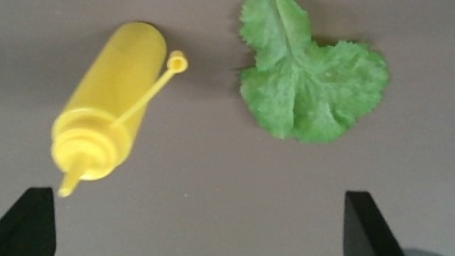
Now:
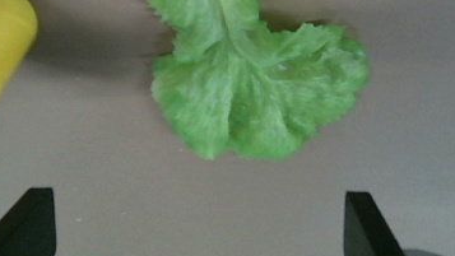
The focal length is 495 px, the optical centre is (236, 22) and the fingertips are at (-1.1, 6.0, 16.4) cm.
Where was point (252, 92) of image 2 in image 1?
[308, 92]
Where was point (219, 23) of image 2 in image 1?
[285, 44]
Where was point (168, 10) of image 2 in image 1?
[252, 37]
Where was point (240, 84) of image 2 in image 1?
[300, 86]
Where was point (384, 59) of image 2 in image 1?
[400, 66]
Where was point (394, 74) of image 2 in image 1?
[408, 77]
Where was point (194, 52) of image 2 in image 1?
[269, 64]
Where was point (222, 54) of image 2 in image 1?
[287, 65]
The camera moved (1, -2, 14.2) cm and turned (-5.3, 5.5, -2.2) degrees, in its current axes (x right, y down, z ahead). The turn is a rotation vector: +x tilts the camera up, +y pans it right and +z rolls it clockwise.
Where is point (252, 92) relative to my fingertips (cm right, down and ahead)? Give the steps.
Same point in image 1: (308, 92)
Lens distortion: small
Without the rotation = (308, 92) rotated by (5.3, -5.5, 2.2) degrees = (258, 47)
Shift in y = 47 - 92 = -45 px
Pixels from centre = 47 - 22 = 25 px
Depth = (focal length * move down - pixels from centre * move ahead) / shift = (495 * (-2) - 25 * 14.2) / (-45) = (-990 - 355) / (-45) = -1345 / (-45) = 29.9 cm
Right of the camera = (x - centre x) * depth / focal length = (252 - 236) * 29.9 / 495 = 1.0 cm
Down from the camera = (y - centre y) * depth / focal length = (92 - 22) * 29.9 / 495 = 4.2 cm
From the fingertips = (right, down, depth) - fingertips = (1.0, 4.2, 29.9) - (-1.1, 6.0, 16.4) = (2.1, -1.8, 13.5) cm
Between the fingers? no
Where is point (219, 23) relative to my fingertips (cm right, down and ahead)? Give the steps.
Same point in image 1: (285, 44)
Lens distortion: small
Without the rotation = (285, 44) rotated by (5.3, -5.5, 2.2) degrees = (237, -1)
Shift in y = -1 - 23 = -24 px
Pixels from centre = -1 - 22 = -23 px
Depth = (focal length * move down - pixels from centre * move ahead) / shift = (495 * (-2) - (-23) * 14.2) / (-24) = (-990 - (-326.6)) / (-24) = -663.4 / (-24) = 27.6 cm
Right of the camera = (x - centre x) * depth / focal length = (219 - 236) * 27.6 / 495 = -0.9 cm
Down from the camera = (y - centre y) * depth / focal length = (23 - 22) * 27.6 / 495 = 0.1 cm
From the fingertips = (right, down, depth) - fingertips = (-0.9, 0.1, 27.6) - (-1.1, 6.0, 16.4) = (0.2, -5.9, 11.2) cm
Between the fingers? no
